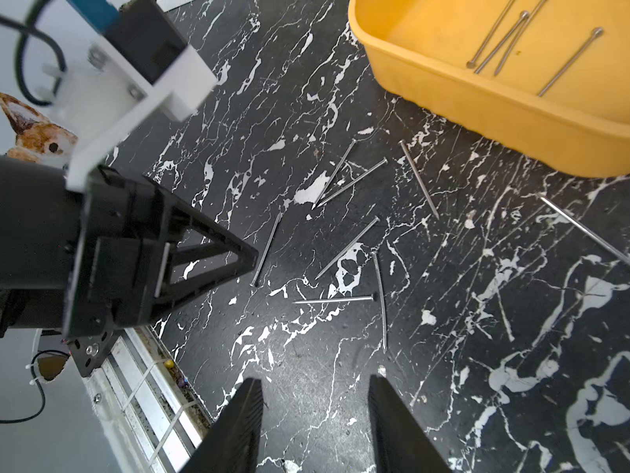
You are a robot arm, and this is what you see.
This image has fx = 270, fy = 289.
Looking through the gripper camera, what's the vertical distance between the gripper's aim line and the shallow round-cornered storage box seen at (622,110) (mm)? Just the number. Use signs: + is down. -80
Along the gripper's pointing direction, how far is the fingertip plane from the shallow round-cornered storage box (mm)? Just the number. 138
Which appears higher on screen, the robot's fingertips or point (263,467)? the robot's fingertips
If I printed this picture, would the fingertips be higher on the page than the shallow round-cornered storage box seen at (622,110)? no
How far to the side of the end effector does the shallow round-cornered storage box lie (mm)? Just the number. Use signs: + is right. +208
